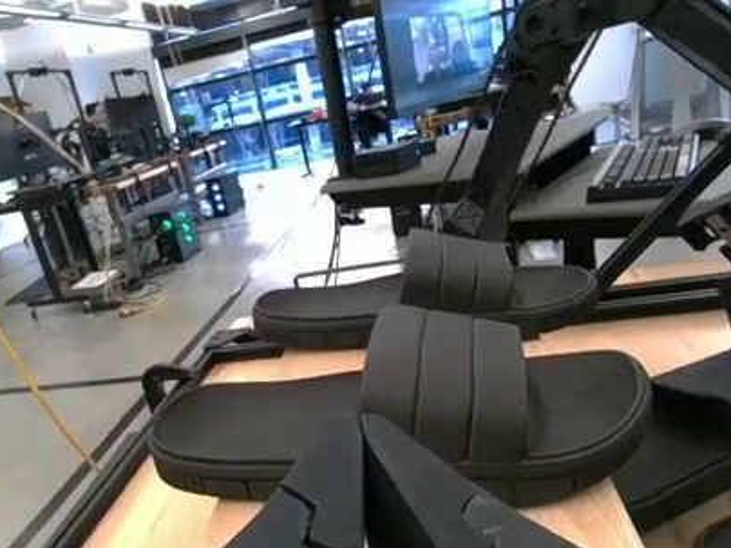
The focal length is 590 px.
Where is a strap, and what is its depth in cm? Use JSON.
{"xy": [456, 270], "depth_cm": 40.6}
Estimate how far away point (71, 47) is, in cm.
484.9
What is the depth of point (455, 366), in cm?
26.7
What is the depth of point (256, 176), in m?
5.231
